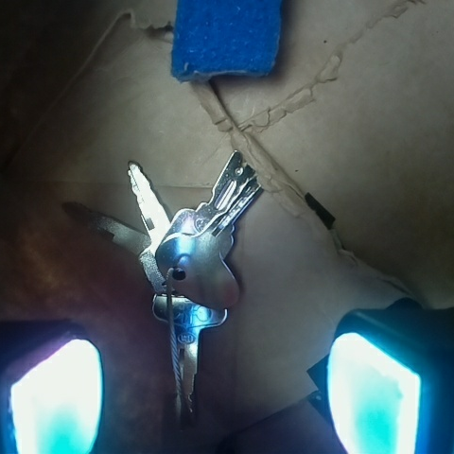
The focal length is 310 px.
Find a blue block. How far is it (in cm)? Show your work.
Pixel: (223, 37)
Opposite edges: (174, 40), (278, 40)
Apparent size = 278 - 174 = 104 px
Physical size ≈ 2.9 cm
Depth = focal length · physical size / apparent size = 310 · 2.9 / 104 = 8.6 cm
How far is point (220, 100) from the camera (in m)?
0.108
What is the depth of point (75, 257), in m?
0.128
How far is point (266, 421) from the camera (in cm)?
12.7
